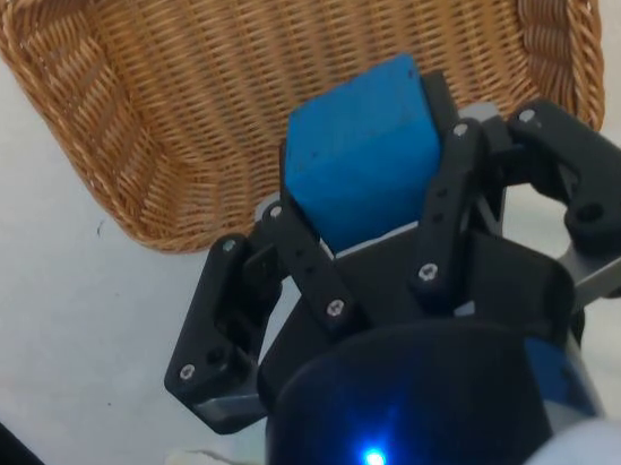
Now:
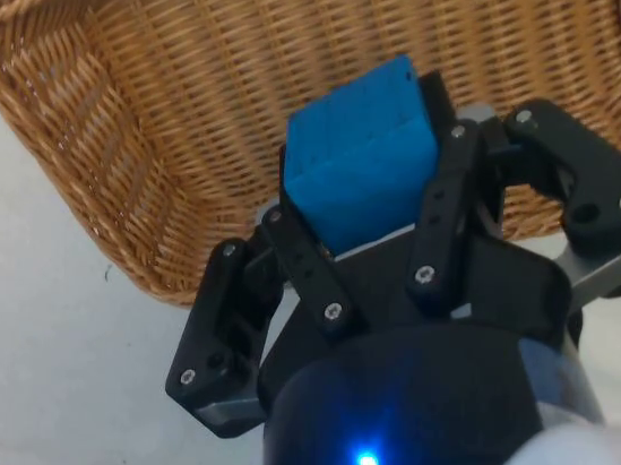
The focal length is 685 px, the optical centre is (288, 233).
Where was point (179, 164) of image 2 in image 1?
[163, 132]
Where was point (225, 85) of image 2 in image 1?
[202, 66]
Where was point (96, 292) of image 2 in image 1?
[89, 246]
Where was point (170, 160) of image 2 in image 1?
[155, 128]
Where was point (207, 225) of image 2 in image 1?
[186, 185]
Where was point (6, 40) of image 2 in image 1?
[24, 23]
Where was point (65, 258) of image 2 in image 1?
[63, 215]
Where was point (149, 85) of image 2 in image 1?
[139, 65]
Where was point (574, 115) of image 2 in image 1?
[485, 97]
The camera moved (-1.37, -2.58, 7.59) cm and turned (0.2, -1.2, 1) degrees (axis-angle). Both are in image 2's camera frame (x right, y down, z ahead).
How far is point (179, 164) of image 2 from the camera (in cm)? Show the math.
Same point in image 1: (163, 132)
Lens distortion: small
With the camera's turn undone = (163, 132) rotated by (-0.2, 1.2, -1) degrees = (176, 137)
Disparity in y = 137 − 164 = -27 px
Pixels from centre = 137 − 233 = -96 px
Depth = (focal length × move down − pixels from centre × move ahead) / disparity = (685 × (-2.58) − (-96) × 7.59) / (-27) = (-1767.3 − (-728.64)) / (-27) = -1038.66 / (-27) = 38.5 cm
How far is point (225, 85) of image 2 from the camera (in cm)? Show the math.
Same point in image 1: (202, 66)
Lens distortion: small
With the camera's turn undone = (202, 66) rotated by (-0.2, 1.2, -1) degrees = (214, 70)
Disparity in y = 70 − 85 = -15 px
Pixels from centre = 70 − 233 = -163 px
Depth = (focal length × move down − pixels from centre × move ahead) / disparity = (685 × (-2.58) − (-163) × 7.59) / (-15) = (-1767.3 − (-1237.17)) / (-15) = -530.13 / (-15) = 35.3 cm
